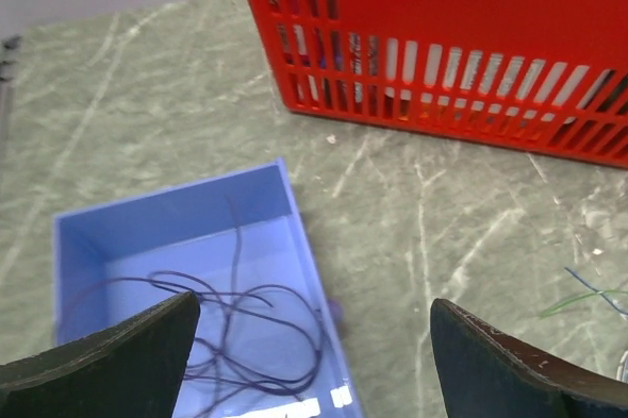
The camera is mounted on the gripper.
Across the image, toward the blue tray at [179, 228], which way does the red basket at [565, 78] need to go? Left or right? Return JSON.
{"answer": "left"}
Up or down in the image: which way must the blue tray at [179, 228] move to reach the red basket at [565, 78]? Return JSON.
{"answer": "up"}
